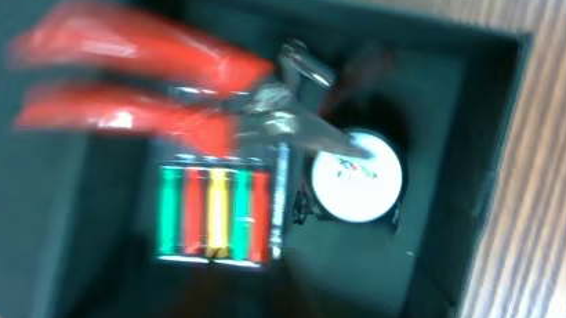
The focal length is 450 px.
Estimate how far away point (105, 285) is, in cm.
26.9
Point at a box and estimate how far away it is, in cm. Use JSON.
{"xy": [22, 202], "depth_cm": 23.5}
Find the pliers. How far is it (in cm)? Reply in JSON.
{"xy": [95, 33], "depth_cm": 16.6}
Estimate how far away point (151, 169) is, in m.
0.288
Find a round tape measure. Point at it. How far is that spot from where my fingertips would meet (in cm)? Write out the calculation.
Where the fingertips would meet: at (247, 267), depth ≈ 9.5 cm
Round tape measure: at (356, 183), depth ≈ 22.9 cm
Ahead = object depth − fingertip depth = 22.9 − 9.5 = 13.4 cm
Right of the fingertips ≈ 5.5 cm
Down from the fingertips ≈ 0.4 cm
Straight-line distance = √(ahead² + right² + down²) = √(13.4² + 5.5² + 0.4²) = 14.5 cm
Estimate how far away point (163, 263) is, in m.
0.286
